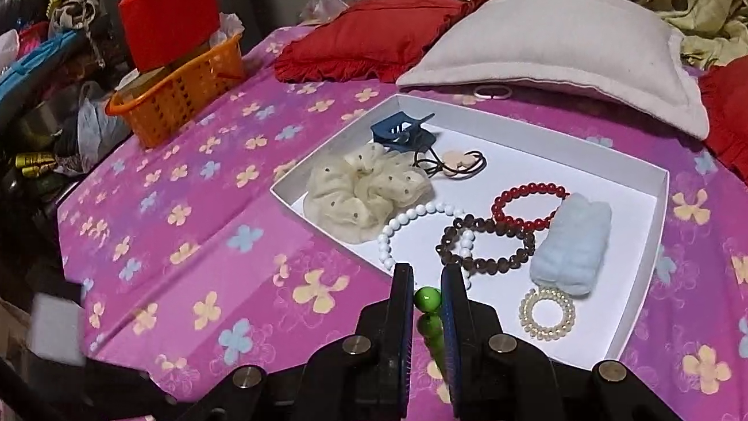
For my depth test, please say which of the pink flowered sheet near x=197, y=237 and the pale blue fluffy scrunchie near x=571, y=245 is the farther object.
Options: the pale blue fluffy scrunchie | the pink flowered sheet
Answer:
the pink flowered sheet
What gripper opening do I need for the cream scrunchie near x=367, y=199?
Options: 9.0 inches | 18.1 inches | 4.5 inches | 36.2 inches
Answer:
4.5 inches
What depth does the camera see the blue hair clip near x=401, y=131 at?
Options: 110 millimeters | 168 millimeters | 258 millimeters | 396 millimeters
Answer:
396 millimeters
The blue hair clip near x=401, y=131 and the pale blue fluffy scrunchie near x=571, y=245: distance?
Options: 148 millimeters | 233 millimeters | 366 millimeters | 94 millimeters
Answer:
233 millimeters
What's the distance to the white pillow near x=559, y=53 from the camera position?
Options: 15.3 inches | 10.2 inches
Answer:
15.3 inches
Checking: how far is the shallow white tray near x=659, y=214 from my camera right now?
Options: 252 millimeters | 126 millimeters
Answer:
252 millimeters
